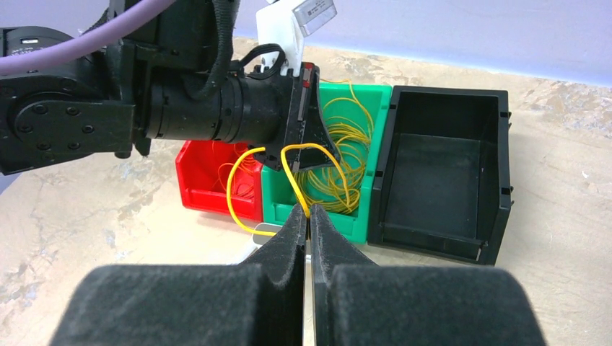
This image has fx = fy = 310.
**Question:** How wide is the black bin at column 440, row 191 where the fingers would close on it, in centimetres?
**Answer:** Close to 11.8 centimetres.

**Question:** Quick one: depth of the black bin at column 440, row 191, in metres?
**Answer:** It's 0.370 metres away.

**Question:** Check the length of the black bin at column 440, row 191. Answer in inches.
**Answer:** About 7.1 inches.

